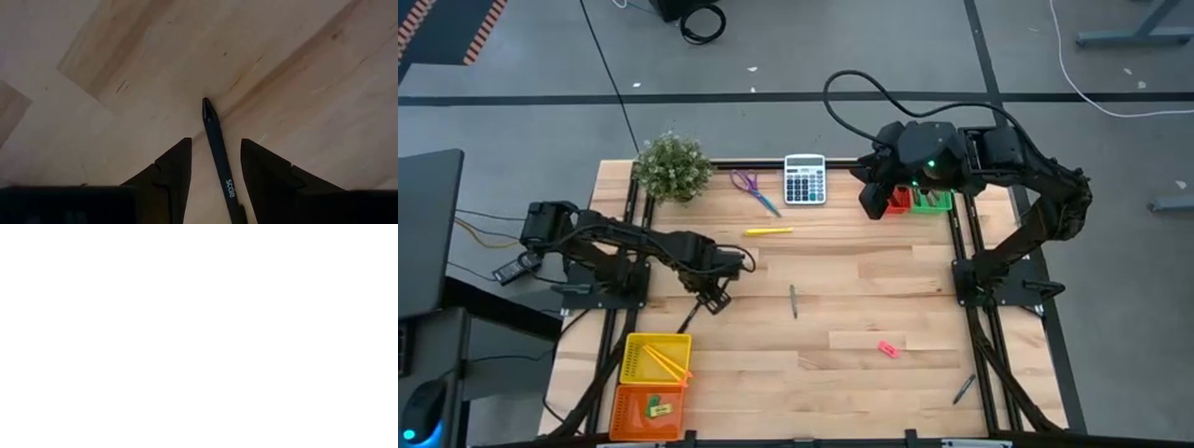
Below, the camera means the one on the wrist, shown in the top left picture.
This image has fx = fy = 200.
Is point (259, 197) nearer to the point the photo was taken from than the black pen at (219, 158)? True or false?
Answer: True
Can you tell how far point (86, 91) is from the camera?
Answer: About 0.124 m
is point (184, 106) further away than 0.19 m from cam
True or false?
Answer: False
depth from camera for point (122, 151)
Answer: About 0.145 m
